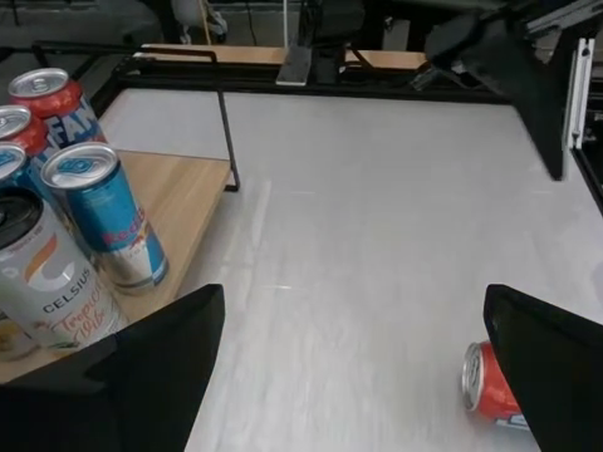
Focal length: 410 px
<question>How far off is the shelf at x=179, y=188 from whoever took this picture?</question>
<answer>472mm</answer>
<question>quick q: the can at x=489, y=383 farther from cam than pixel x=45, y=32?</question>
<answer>no</answer>
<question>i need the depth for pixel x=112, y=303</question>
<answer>308mm</answer>
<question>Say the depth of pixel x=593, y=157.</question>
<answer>686mm</answer>
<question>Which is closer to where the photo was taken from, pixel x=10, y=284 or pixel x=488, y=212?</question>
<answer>pixel x=10, y=284</answer>
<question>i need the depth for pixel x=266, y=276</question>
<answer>442mm</answer>
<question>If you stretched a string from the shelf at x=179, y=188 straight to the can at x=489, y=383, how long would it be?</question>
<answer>367mm</answer>
